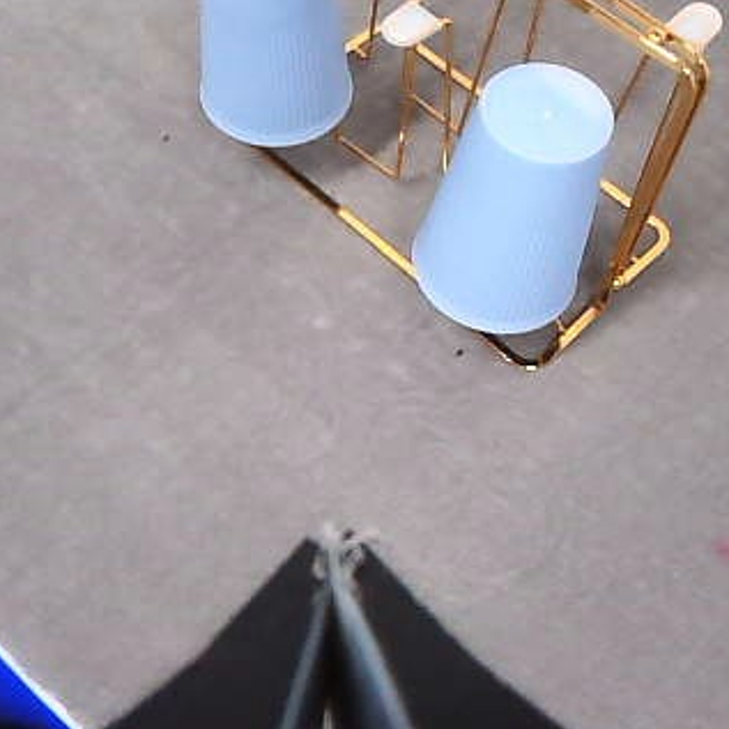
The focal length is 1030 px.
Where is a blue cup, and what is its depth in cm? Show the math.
Location: (274, 72)
Edges: (201, 13), (339, 13)
Span in pixels = 339 - 201 = 138 px
True span: about 6.5 cm
Distance from the camera = focal length * true span / span in pixels = 1030 * 6.5 / 138 = 48.5 cm
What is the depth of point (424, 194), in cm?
58.1
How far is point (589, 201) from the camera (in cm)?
44.4
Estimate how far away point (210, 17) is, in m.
0.485
